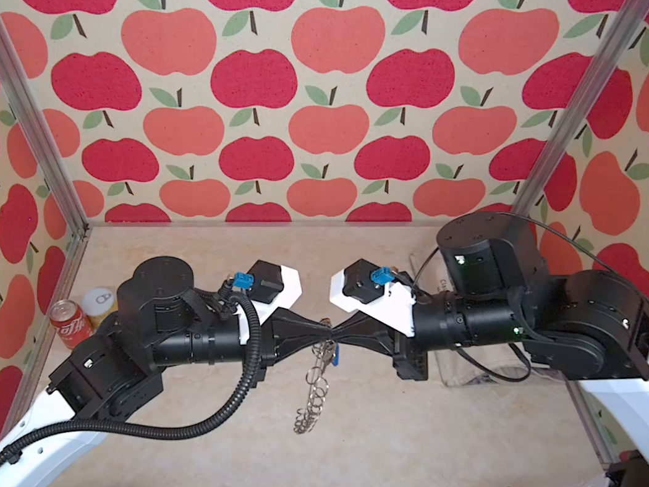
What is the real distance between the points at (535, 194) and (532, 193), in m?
0.008
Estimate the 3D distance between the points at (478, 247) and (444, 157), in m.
0.835
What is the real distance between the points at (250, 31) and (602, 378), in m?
0.845
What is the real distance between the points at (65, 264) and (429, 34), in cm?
104.2
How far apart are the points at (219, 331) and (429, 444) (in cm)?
59.3
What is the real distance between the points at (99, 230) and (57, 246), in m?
0.113
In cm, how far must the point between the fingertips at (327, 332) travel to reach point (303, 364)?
4.6
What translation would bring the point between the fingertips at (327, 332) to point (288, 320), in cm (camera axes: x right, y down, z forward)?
-4.5, -1.7, -2.5
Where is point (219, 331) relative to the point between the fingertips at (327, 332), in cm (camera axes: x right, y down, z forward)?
-12.0, -0.8, -4.7
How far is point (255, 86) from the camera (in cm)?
99.9
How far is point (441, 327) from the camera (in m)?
0.433
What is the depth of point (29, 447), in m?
0.404
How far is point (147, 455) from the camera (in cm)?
84.9
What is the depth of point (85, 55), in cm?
93.4
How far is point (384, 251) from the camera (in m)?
1.189
